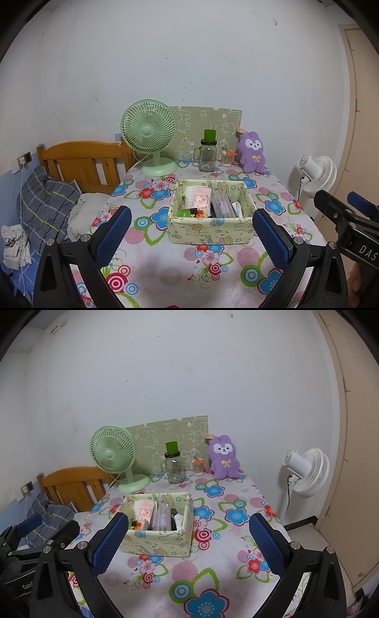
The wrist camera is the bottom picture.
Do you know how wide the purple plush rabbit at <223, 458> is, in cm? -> It measures about 12.6 cm.
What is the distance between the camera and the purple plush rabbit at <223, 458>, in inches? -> I'd estimate 25.3 in.
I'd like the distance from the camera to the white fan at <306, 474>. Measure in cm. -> It's 58.5 cm away.
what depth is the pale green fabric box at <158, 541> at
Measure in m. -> It's roughly 0.286 m from the lens.
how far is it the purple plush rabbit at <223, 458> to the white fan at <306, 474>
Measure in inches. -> Looks like 18.5 in.
